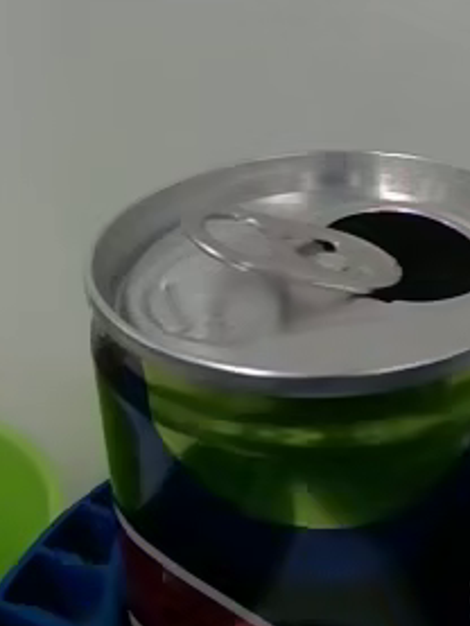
Prompt: Compare the depth of pixel <14, 349> and pixel <25, 457>; which is closer to the camera? Use a full sentence.
Response: Out of pixel <14, 349> and pixel <25, 457>, closest to the camera is pixel <25, 457>.

Prompt: What's the distance from my viewpoint to pixel <10, 392> in millimeters? Use a full sentence.
Response: The estimated depth of pixel <10, 392> from the camera is 401 mm.

Prompt: does pixel <145, 48> sit further than 630 mm away from the lens
Response: No.

Prompt: the depth at pixel <102, 120> in millimeters? Use a full sentence.
Response: The depth of pixel <102, 120> is 303 mm.

Prompt: I'm wondering how far pixel <1, 30> is from pixel <145, 48>. [millimeters] Use a full sentence.
Response: As the crow flies, pixel <145, 48> to pixel <1, 30> is 59 mm.

Prompt: Does pixel <1, 30> lie beyond 200 mm of the camera?
Response: Yes.

